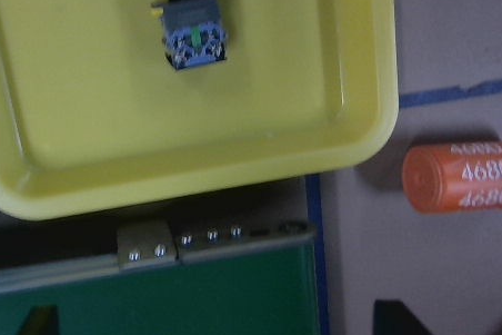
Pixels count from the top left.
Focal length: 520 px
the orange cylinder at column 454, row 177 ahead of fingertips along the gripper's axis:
16cm
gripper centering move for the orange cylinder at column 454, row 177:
right 16cm / up 1cm
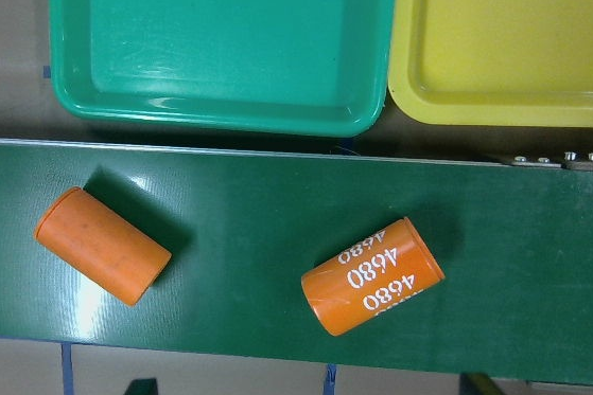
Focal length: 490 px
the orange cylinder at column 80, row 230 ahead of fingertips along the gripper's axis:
17cm
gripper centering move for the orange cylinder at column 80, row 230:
left 14cm / up 3cm
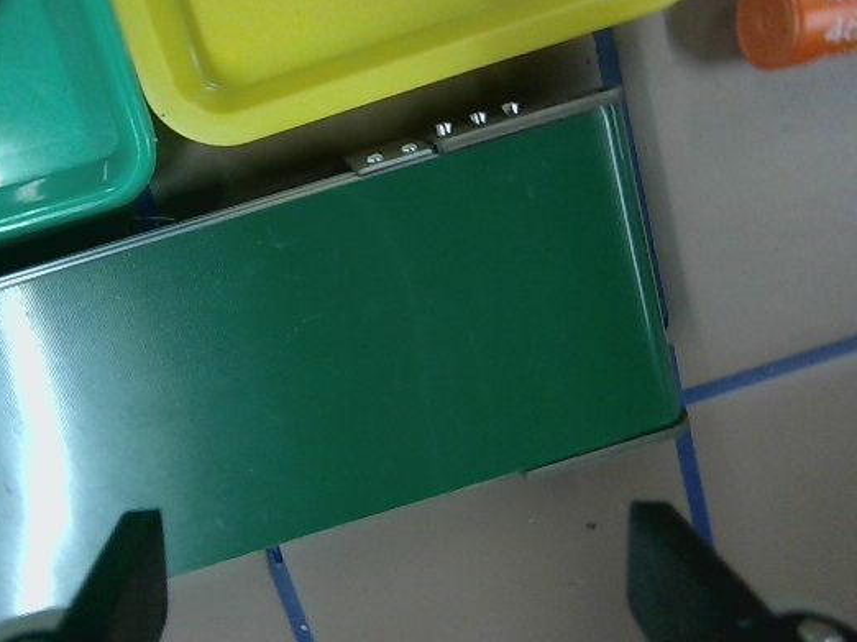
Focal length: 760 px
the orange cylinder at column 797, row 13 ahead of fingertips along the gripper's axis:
19cm
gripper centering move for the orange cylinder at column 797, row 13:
right 19cm / up 14cm
